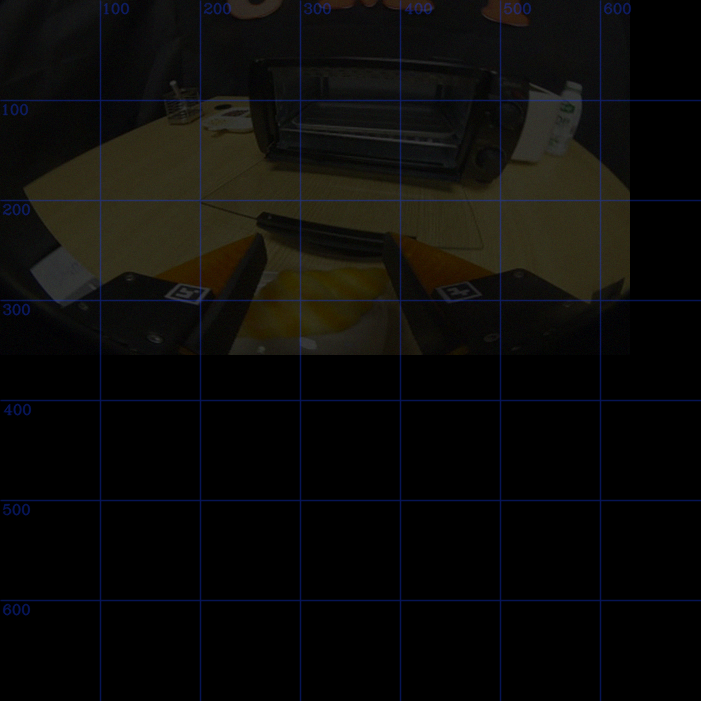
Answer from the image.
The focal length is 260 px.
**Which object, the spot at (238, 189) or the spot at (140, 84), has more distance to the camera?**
spot at (140, 84)

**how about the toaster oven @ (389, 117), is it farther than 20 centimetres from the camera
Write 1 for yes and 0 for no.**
1

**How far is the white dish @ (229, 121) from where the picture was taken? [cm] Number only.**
60.7

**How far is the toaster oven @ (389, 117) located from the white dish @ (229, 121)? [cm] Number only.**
39.0

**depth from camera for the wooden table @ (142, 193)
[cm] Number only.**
35.6

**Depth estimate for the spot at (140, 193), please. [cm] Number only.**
35.9

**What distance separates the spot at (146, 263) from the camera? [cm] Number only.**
23.1

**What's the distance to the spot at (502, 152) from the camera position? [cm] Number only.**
26.4

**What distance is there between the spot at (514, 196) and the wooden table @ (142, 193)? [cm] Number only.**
56.5

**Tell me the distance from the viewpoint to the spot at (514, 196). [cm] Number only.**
30.2

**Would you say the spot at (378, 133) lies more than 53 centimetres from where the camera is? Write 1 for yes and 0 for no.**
0

